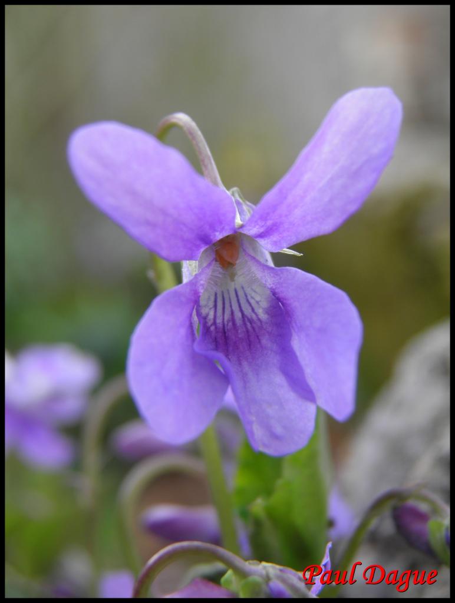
Seen from the camera, the green leaf at (x=286, y=502) lies at a depth of 63 mm.
The image puts the point at (x=266, y=276) at a depth of 57 mm.
The curved flower stem at (x=95, y=452) is at a depth of 82 mm.
The point at (x=59, y=360) lies at roughly 93 mm from the camera.
The depth of the point at (x=108, y=191) is 50 mm.
The estimated depth of the point at (x=217, y=198) from the camera is 53 mm.
As the crow flies, the green leaf at (x=286, y=502) to the curved flower stem at (x=95, y=452) is 24 mm.
